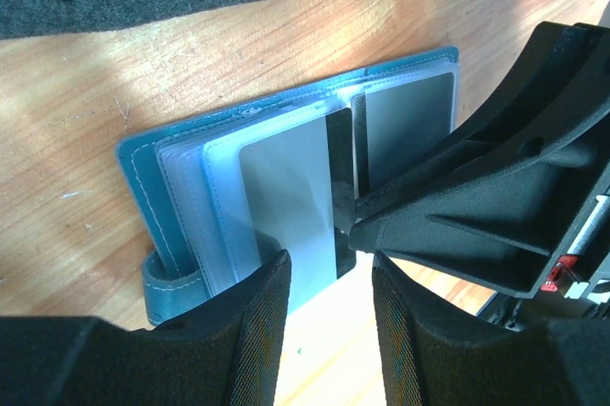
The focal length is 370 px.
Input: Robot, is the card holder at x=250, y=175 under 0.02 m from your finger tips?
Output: Nope
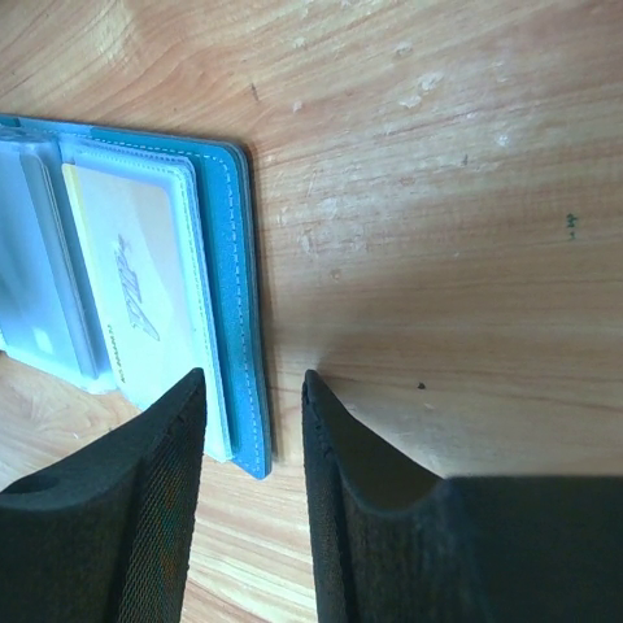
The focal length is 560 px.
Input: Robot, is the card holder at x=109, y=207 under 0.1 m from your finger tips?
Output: Yep
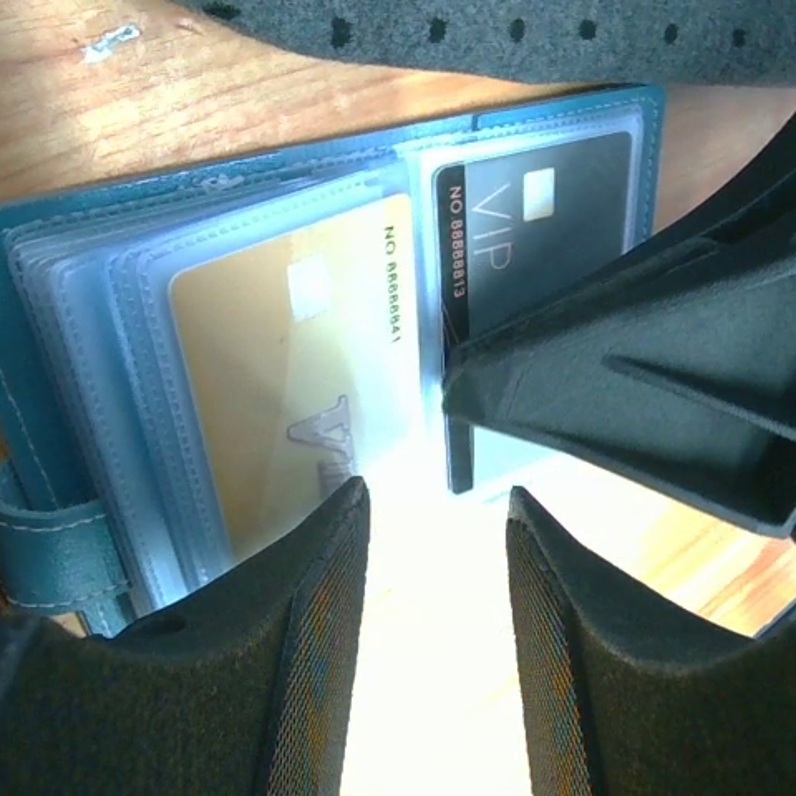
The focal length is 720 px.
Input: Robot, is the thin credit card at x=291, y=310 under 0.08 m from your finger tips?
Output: Yep
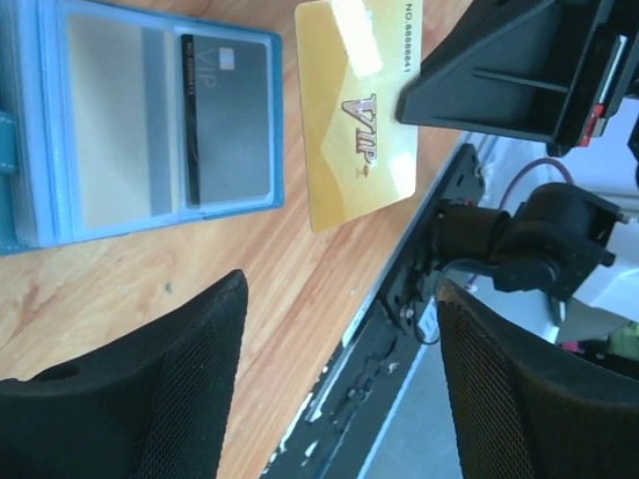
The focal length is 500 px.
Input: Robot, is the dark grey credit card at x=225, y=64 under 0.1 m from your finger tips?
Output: Nope
